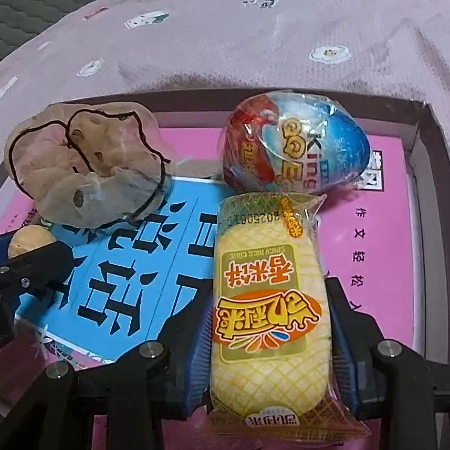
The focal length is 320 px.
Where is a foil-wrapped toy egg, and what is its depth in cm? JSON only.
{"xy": [290, 142], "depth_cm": 14.1}
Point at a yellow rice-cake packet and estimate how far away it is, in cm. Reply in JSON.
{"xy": [273, 343], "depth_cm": 9.2}
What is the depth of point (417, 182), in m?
0.169
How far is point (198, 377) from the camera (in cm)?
7.9
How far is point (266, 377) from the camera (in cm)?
8.5
